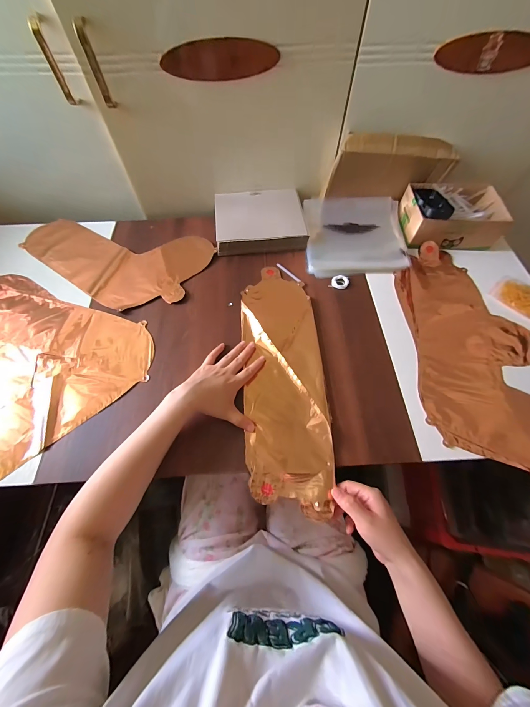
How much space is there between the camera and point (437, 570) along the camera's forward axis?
603 millimetres

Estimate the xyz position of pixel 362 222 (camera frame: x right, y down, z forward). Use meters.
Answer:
(0.222, -0.298, 0.606)

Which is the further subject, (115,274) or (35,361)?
(115,274)

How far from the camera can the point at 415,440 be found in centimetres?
40.5

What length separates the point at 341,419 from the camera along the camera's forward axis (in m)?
0.42

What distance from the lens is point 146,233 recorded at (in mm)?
623

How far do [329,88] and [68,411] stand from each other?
3.172ft

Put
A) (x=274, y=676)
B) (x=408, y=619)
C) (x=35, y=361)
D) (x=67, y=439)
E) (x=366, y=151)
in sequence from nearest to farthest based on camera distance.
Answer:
(x=274, y=676)
(x=408, y=619)
(x=67, y=439)
(x=35, y=361)
(x=366, y=151)

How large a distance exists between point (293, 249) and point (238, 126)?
440mm

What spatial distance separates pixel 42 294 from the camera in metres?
0.53

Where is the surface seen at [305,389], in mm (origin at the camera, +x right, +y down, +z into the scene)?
(66, 58, 434)

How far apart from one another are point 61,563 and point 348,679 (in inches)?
11.61

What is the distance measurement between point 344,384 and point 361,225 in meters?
0.39

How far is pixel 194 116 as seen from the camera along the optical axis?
2.226 ft

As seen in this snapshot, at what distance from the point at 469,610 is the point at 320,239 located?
844mm

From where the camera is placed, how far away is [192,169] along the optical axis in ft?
2.41

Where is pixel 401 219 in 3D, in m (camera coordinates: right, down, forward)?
(0.310, -0.306, 0.609)

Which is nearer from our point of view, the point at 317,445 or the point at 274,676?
the point at 274,676

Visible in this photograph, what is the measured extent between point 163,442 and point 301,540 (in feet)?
1.00

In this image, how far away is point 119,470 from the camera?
328mm

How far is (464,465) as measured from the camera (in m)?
0.61

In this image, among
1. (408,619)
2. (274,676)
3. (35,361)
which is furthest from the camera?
(35,361)

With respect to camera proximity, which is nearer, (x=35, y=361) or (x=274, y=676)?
(x=274, y=676)
